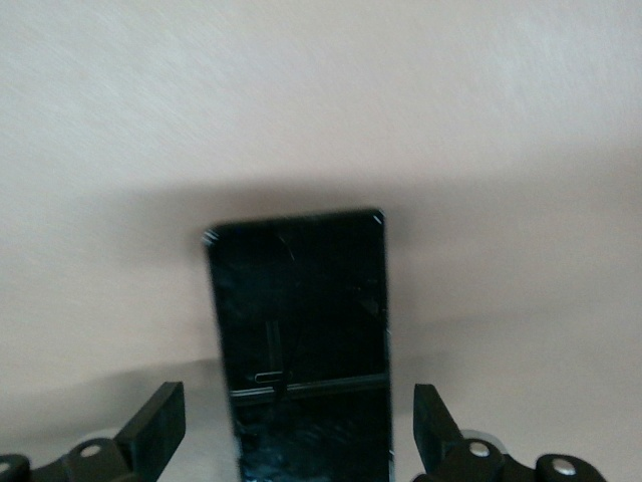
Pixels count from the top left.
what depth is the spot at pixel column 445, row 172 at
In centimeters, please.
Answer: 17.0 centimeters
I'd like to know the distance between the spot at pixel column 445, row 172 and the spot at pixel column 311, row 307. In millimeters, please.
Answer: 84 millimeters
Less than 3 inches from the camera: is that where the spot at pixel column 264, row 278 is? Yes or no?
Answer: no
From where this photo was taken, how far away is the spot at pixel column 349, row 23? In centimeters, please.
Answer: 14.8 centimeters
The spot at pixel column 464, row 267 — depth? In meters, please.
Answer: 0.183 meters
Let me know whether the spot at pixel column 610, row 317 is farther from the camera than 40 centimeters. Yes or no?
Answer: no
